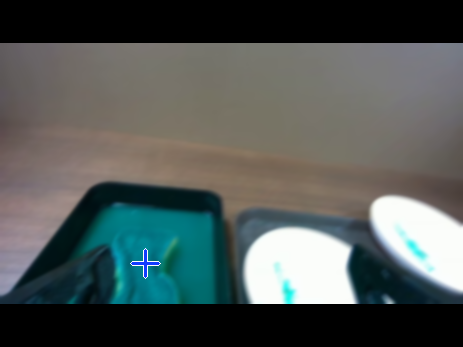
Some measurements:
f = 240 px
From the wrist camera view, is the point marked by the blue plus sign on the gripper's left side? yep
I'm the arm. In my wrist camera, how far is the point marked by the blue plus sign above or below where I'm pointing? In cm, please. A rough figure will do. 12 down
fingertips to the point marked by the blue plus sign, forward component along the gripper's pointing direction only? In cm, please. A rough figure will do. 11
